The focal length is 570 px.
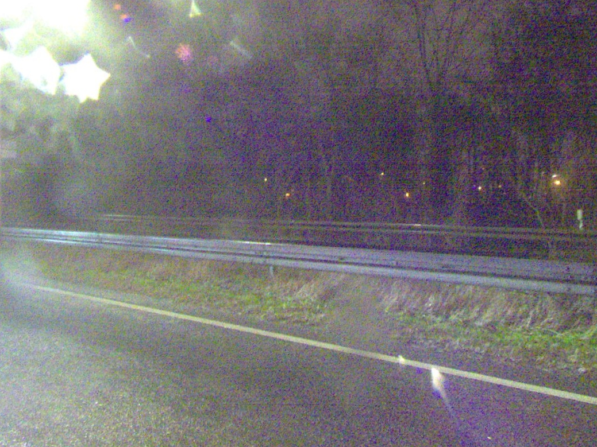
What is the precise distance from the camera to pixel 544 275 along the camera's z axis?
225 inches

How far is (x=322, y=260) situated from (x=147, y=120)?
36.9 metres

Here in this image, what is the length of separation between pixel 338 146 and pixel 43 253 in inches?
596

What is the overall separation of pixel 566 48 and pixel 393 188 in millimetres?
11203

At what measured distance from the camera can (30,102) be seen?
4675 centimetres

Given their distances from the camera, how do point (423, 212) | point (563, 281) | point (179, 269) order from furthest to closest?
point (423, 212) > point (179, 269) > point (563, 281)

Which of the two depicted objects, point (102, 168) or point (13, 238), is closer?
point (13, 238)

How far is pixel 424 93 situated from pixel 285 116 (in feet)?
62.0

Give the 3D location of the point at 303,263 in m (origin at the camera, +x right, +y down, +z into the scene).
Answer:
(0.05, 0.50, 7.42)

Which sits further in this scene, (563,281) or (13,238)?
(13,238)

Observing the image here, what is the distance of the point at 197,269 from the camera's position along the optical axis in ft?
28.0

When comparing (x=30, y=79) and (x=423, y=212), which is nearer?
(x=423, y=212)

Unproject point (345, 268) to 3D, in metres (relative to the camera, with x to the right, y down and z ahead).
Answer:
(0.56, 0.53, 7.06)

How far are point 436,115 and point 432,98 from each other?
7.48 feet

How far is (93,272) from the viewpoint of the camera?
32.2ft

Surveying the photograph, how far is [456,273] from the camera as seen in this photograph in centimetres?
617

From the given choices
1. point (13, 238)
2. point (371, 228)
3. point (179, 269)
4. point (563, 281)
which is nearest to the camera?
point (563, 281)

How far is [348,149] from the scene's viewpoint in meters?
25.0

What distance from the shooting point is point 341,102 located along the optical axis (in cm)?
2407

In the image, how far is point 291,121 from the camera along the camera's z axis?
24.2 m

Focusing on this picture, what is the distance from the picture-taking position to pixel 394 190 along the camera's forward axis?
22.4 metres

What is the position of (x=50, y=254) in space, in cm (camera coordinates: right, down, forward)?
(-513, 63, 1162)

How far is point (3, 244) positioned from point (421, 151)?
31921 mm
